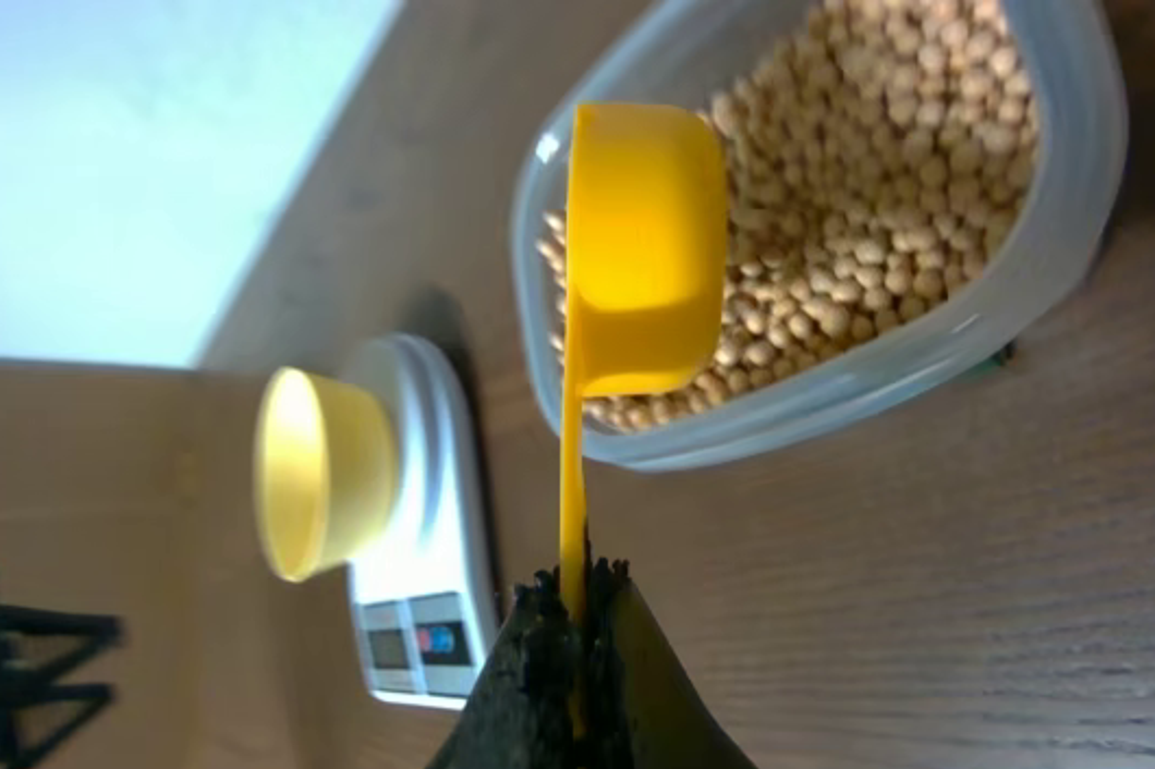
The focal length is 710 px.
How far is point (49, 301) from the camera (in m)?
0.873
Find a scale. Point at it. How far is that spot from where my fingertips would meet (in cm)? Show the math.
Where the fingertips would meet: at (556, 648), depth ≈ 9.5 cm
Scale: at (421, 574), depth ≈ 39.9 cm
Forward = object depth - fingertip depth = 39.9 - 9.5 = 30.4 cm
Right of the fingertips ≈ -7.7 cm
Down from the fingertips ≈ 7.0 cm
Distance = √(forward² + right² + down²) = √(30.4² + (-7.7)² + 7.0²) = 32.1 cm
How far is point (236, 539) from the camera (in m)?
0.844
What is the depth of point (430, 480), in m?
0.380
